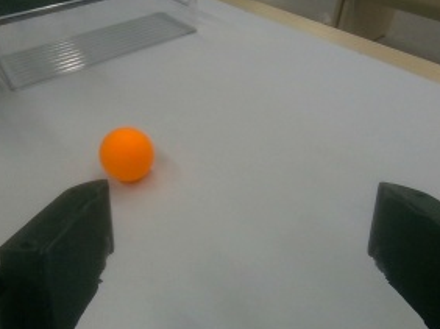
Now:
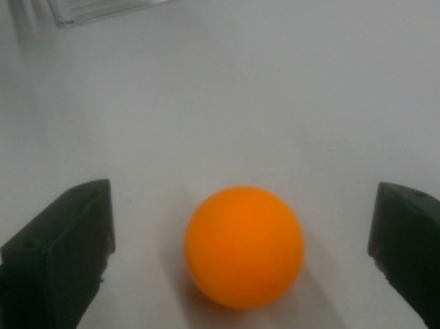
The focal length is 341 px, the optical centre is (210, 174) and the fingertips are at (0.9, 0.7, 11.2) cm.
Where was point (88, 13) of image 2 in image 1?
[30, 82]
